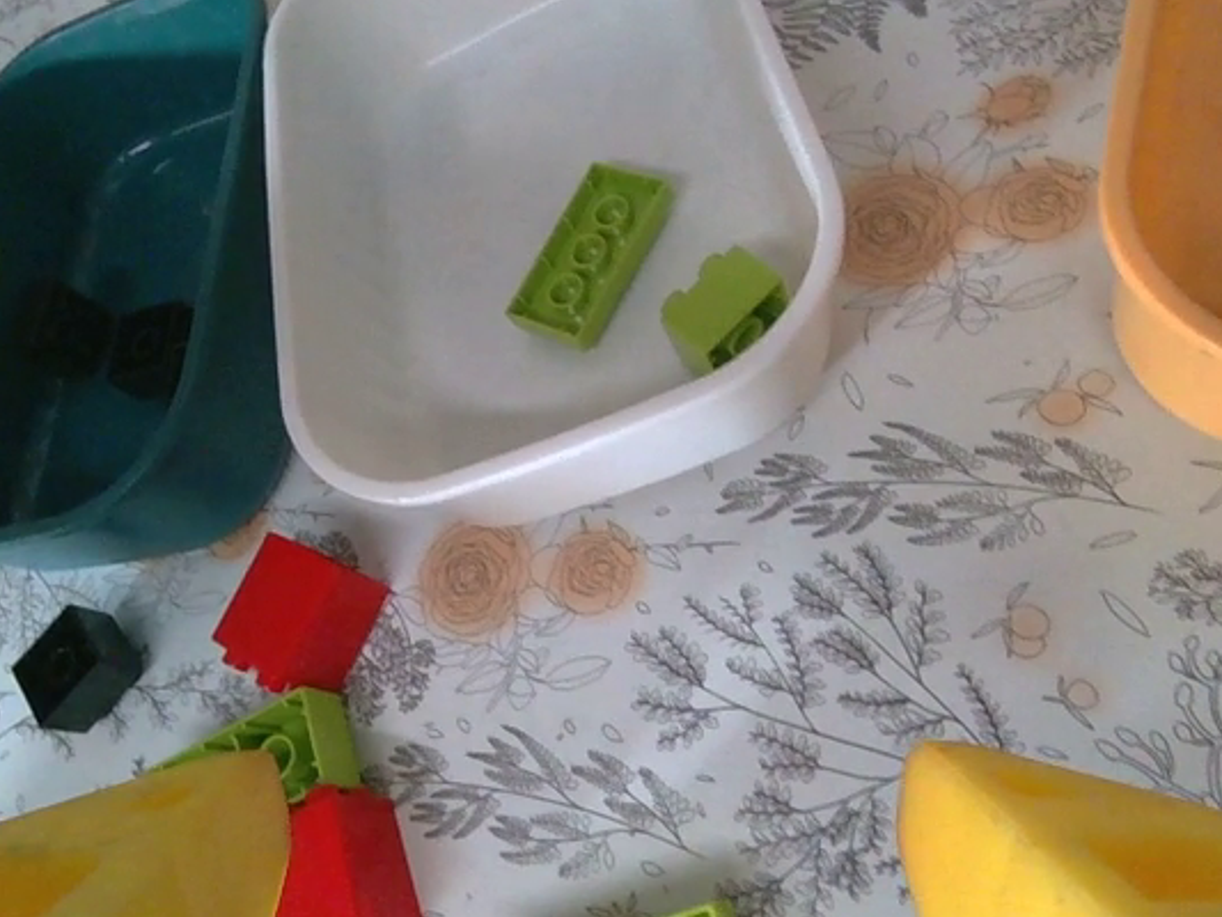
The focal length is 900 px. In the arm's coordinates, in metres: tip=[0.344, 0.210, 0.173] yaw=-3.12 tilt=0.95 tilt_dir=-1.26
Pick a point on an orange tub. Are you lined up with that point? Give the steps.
Orange tub: pixel (1204, 230)
Spot straight below the gripper: (824, 844)
Gap right in the picture ≈ 0.124 m
Gap up in the picture ≈ 0.147 m
Picture right, in the arm's axes = (cos(yaw), sin(yaw)) = (cos(-3.12), sin(-3.12)) = (-1.000, -0.022)
Picture up, in the arm's axes = (-sin(yaw), cos(yaw)) = (0.022, -1.000)
Move = gap right * picture right + gap up * picture up = 0.124 * (-1.000, -0.022) + 0.147 * (0.022, -1.000) = (-0.121, -0.150) m
Target = tip + move = (0.344, 0.210) + (-0.121, -0.150) = (0.223, 0.060) m
Distance to move = sqrt((-0.121)^2 + (-0.150)^2) = 0.193 m
Lined up (within 0.02 m)? 0.193 >= 0.02, so no
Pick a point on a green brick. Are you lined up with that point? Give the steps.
Green brick: pixel (567, 299)
Spot straight below the gripper: (824, 844)
Gap right in the picture ≈ -0.059 m
Gap up in the picture ≈ 0.170 m
Picture right, in the arm's axes = (cos(yaw), sin(yaw)) = (cos(-3.12), sin(-3.12)) = (-1.000, -0.022)
Picture up, in the arm's axes = (-sin(yaw), cos(yaw)) = (0.022, -1.000)
Move = gap right * picture right + gap up * picture up = -0.059 * (-1.000, -0.022) + 0.170 * (0.022, -1.000) = (0.063, -0.169) m
Target = tip + move = (0.344, 0.210) + (0.063, -0.169) = (0.407, 0.041) m
Distance to move = sqrt(0.063^2 + (-0.169)^2) = 0.180 m
Lined up (within 0.02 m)? 0.180 >= 0.02, so no
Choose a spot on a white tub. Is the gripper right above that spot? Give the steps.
White tub: pixel (471, 51)
Spot straight below the gripper: (824, 844)
Gap right in the picture ≈ -0.101 m
Gap up in the picture ≈ 0.308 m
Picture right, in the arm's axes = (cos(yaw), sin(yaw)) = (cos(-3.12), sin(-3.12)) = (-1.000, -0.022)
Picture up, in the arm's axes = (-sin(yaw), cos(yaw)) = (0.022, -1.000)
Move = gap right * picture right + gap up * picture up = -0.101 * (-1.000, -0.022) + 0.308 * (0.022, -1.000) = (0.108, -0.306) m
Target = tip + move = (0.344, 0.210) + (0.108, -0.306) = (0.452, -0.096) m
Distance to move = sqrt(0.108^2 + (-0.306)^2) = 0.324 m
Lined up (within 0.02 m)? 0.324 >= 0.02, so no
